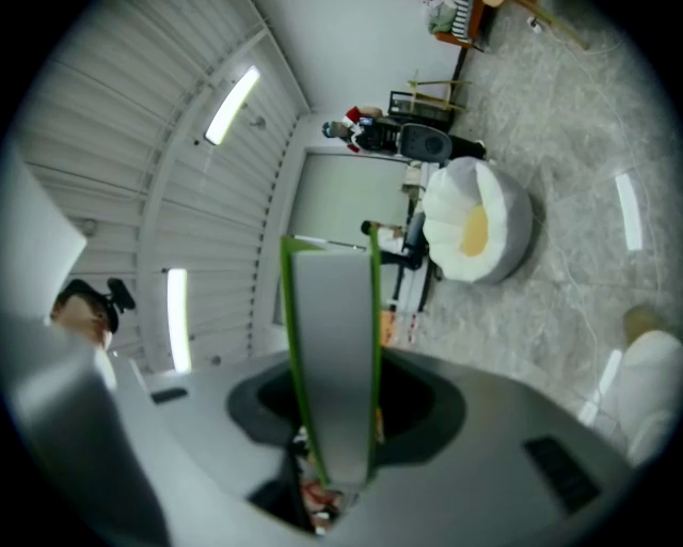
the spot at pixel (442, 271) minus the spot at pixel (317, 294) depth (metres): 1.68
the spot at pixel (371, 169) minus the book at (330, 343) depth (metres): 2.34
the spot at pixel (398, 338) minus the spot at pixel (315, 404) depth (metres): 1.84
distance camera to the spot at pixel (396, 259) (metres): 1.76
